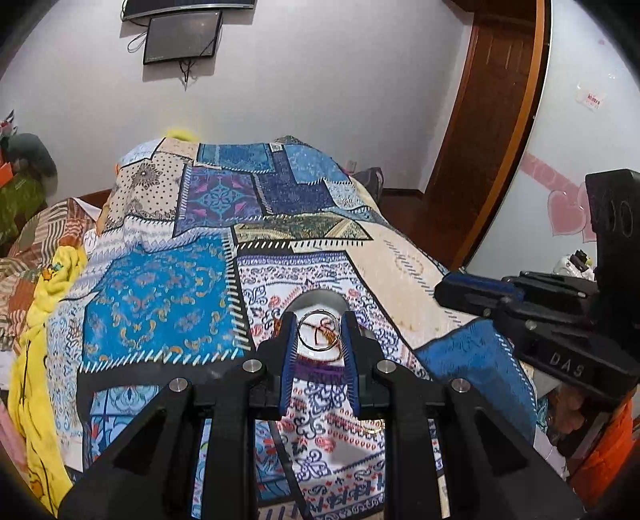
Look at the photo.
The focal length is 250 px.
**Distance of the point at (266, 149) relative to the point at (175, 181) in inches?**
14.6 in

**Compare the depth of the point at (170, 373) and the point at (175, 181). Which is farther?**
The point at (175, 181)

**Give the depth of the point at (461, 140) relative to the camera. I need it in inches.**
64.5 in

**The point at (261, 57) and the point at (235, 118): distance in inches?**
15.9 in

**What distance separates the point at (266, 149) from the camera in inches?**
31.1 in

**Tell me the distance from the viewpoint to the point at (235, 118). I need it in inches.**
47.6 in

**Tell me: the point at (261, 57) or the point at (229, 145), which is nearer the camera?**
The point at (229, 145)

